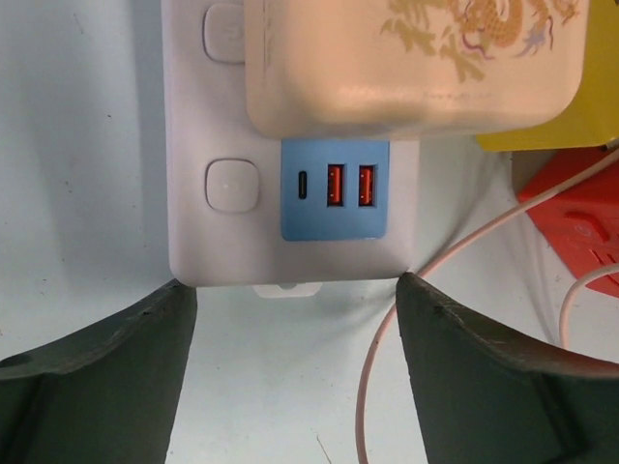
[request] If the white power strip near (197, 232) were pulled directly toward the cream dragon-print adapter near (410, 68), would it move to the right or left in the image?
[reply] right
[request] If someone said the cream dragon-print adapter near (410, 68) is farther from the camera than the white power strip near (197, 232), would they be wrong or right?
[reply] wrong
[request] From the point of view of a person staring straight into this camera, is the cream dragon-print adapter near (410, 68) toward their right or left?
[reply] left
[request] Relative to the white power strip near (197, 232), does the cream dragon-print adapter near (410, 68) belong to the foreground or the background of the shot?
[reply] the foreground
